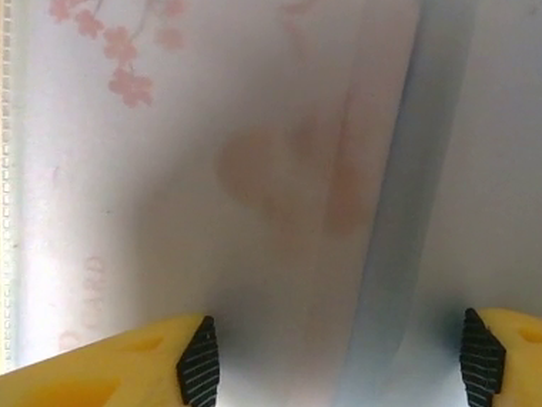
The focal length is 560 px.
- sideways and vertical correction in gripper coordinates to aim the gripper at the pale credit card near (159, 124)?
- To line the gripper up with the pale credit card near (159, 124) in its own frame, it should move 1.2 in to the left and 1.3 in up.
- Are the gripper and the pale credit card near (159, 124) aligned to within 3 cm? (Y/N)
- N
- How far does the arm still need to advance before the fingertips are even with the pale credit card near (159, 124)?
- The gripper's remaining advance to be level with the pale credit card near (159, 124) is 0.5 in.
